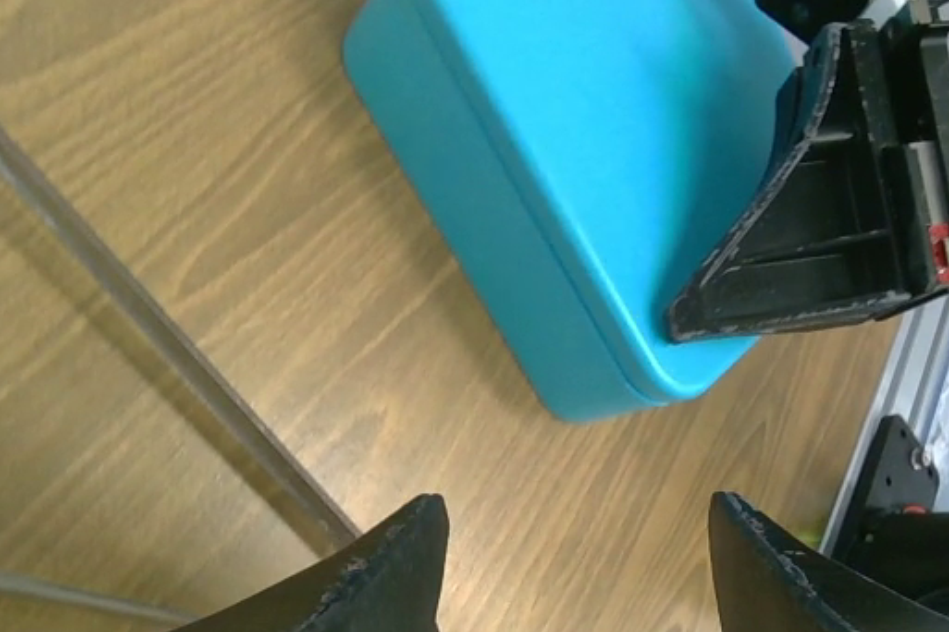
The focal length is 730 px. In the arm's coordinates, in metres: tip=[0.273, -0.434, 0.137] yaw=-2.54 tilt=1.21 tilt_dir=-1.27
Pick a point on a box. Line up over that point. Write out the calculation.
Box: pixel (579, 126)
Where the gripper would land: (350, 544)
Gap right in the image ≈ 0.045 m
Gap up in the image ≈ 0.140 m
Image right, in the arm's axes = (cos(yaw), sin(yaw)) = (cos(-2.54), sin(-2.54)) = (-0.824, -0.566)
Image up, in the arm's axes = (-sin(yaw), cos(yaw)) = (0.566, -0.824)
Move = gap right × image right + gap up × image up = 0.045 × (-0.824, -0.566) + 0.140 × (0.566, -0.824) = (0.042, -0.141) m
New position = tip + move = (0.273, -0.434) + (0.042, -0.141) = (0.315, -0.575) m
Length of the move = √(0.042² + (-0.141)²) = 0.147 m
Already lined up (within 0.02 m)? 0.147 ≥ 0.02, so no
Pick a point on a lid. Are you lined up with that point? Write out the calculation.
Lid: pixel (624, 93)
Where the gripper would land: (350, 544)
Gap right in the image ≈ 0.065 m
Gap up in the image ≈ 0.162 m
Image right, in the arm's axes = (cos(yaw), sin(yaw)) = (cos(-2.54), sin(-2.54)) = (-0.824, -0.566)
Image up, in the arm's axes = (-sin(yaw), cos(yaw)) = (0.566, -0.824)
Move = gap right × image right + gap up × image up = 0.065 × (-0.824, -0.566) + 0.162 × (0.566, -0.824) = (0.038, -0.170) m
New position = tip + move = (0.273, -0.434) + (0.038, -0.170) = (0.311, -0.604) m
Length of the move = √(0.038² + (-0.170)²) = 0.174 m
Lined up (within 0.02 m)? 0.174 ≥ 0.02, so no
